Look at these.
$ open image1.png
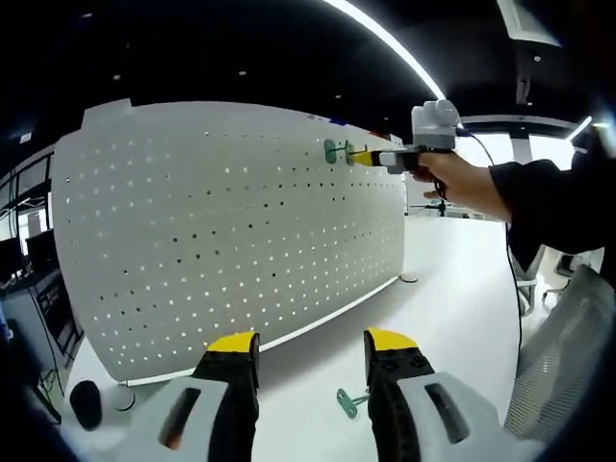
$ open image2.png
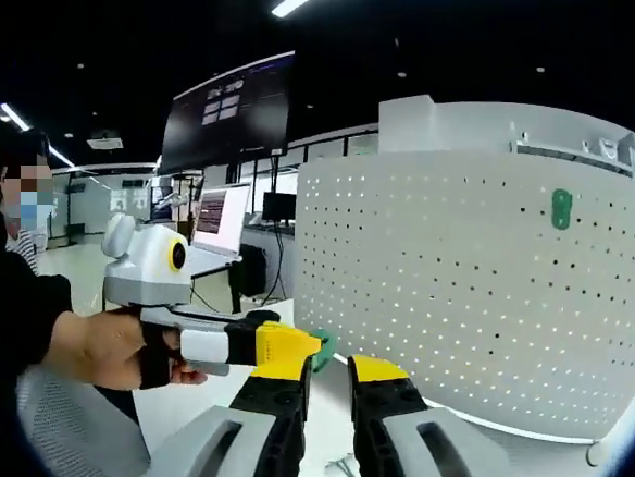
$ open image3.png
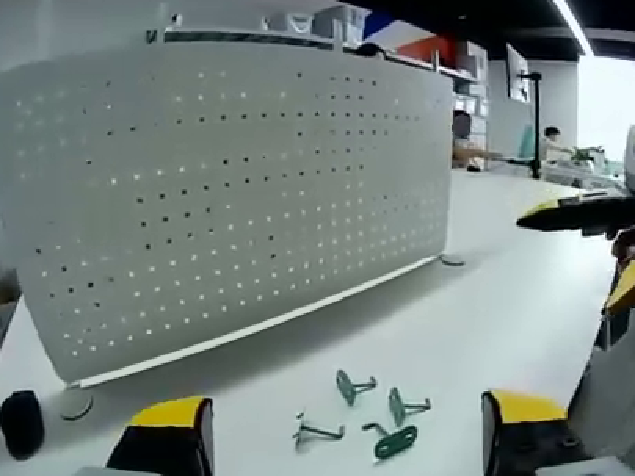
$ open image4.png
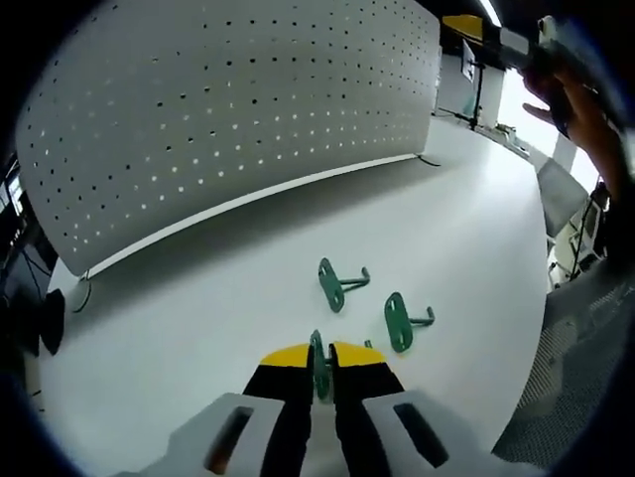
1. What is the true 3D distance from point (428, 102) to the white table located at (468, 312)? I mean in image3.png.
0.366 m
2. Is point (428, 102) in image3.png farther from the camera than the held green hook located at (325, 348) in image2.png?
yes
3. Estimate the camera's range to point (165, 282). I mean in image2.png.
0.147 m
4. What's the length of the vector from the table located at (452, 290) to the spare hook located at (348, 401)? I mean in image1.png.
0.400 m
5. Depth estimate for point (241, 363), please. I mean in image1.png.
0.072 m
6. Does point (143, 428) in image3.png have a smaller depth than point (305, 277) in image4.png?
yes
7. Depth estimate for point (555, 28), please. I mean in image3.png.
3.266 m
